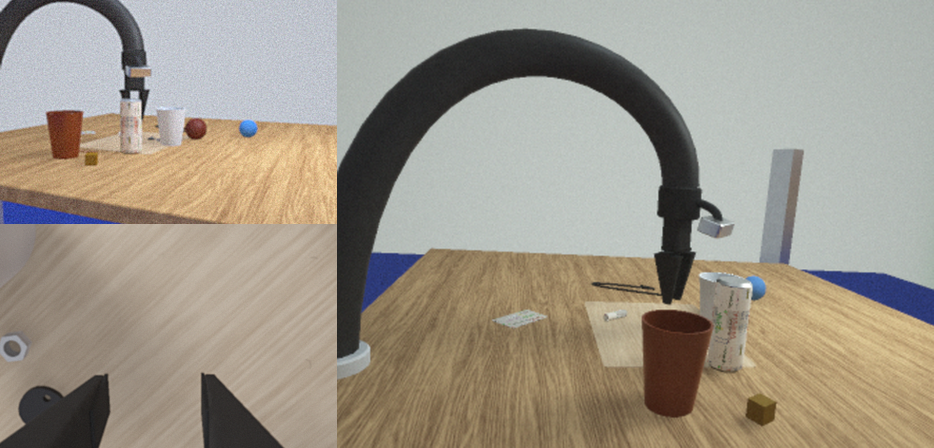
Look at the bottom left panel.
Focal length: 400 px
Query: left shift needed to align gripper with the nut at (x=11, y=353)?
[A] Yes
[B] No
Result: A
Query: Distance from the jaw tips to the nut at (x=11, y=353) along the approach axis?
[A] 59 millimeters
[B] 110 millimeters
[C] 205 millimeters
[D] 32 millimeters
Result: A
